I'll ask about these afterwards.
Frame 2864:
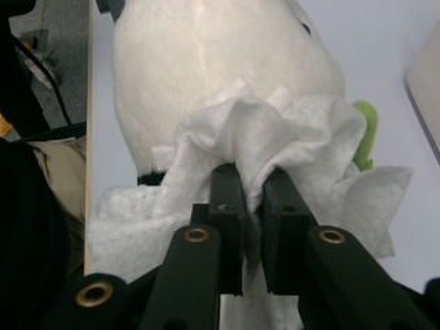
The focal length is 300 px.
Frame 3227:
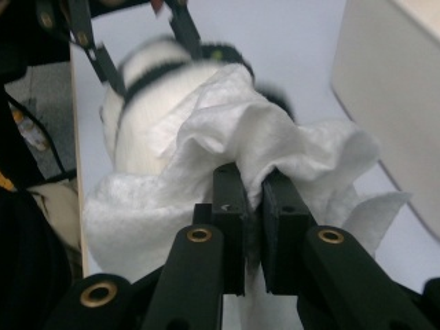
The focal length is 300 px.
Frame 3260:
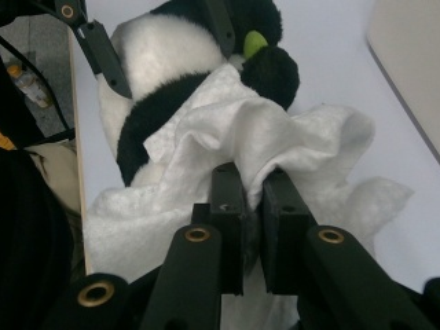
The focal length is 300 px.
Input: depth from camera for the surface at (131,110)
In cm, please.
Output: 15.5
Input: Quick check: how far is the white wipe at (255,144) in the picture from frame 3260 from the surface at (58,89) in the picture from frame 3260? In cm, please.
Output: 137.9
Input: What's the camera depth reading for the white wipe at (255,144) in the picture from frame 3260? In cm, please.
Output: 9.5
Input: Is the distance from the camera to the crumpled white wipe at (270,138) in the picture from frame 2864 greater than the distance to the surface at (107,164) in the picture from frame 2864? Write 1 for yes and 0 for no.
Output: 0
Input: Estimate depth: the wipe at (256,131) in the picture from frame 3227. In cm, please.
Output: 9.4
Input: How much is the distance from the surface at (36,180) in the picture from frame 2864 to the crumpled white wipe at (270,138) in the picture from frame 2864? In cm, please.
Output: 35.3
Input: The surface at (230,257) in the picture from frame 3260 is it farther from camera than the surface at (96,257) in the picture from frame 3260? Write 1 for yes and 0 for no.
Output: 0
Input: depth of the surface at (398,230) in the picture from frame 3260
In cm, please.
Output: 23.5
